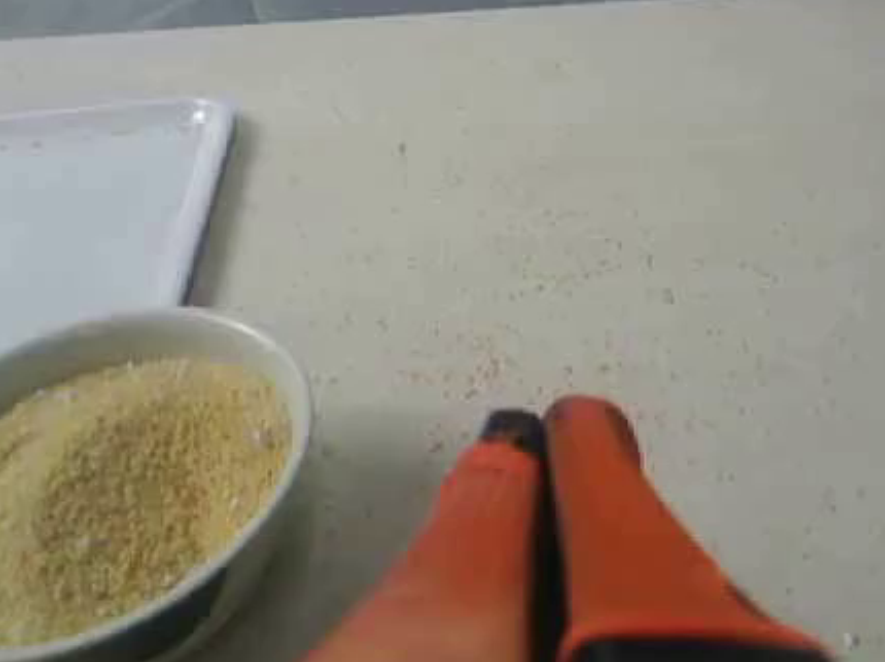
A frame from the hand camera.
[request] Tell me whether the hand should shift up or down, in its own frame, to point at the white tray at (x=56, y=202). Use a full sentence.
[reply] To aim directly at the white tray at (x=56, y=202), the end effector must shift, in its own frame, down.
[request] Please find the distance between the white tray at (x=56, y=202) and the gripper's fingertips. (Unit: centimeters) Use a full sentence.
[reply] The gap between the jaw tips and the white tray at (x=56, y=202) is about 45 centimeters.
